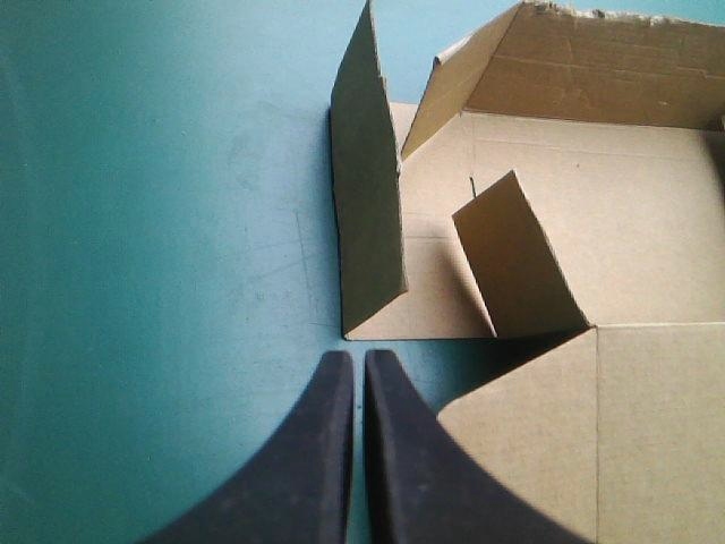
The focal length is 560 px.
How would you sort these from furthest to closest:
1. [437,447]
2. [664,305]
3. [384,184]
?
1. [664,305]
2. [384,184]
3. [437,447]

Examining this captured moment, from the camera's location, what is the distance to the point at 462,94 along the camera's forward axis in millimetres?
385

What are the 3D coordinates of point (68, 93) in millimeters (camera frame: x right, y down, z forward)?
(-188, -98, 368)

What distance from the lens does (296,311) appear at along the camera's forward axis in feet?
1.137

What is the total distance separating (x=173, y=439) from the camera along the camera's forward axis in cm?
30.5

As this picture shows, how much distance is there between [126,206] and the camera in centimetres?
34.7

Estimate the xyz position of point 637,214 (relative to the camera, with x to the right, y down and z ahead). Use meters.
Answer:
(0.209, -0.022, 0.422)

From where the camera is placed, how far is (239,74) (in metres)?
0.402

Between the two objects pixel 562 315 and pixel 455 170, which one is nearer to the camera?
pixel 562 315

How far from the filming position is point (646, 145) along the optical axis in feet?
1.480

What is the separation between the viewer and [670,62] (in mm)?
380

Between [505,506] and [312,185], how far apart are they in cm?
32.6

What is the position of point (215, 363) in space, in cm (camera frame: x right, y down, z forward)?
(-8.2, 6.9, 32.4)

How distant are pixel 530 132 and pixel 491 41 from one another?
0.114 metres

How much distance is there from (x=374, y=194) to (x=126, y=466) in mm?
193

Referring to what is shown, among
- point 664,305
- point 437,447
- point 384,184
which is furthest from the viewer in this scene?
point 664,305

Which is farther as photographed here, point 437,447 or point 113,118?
point 113,118

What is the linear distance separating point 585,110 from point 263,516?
0.433 m

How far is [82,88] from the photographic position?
14.62 inches

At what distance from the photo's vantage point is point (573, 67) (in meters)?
0.381

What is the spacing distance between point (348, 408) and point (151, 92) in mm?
344

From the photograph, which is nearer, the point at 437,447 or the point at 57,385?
the point at 437,447

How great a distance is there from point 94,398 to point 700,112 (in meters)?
0.470
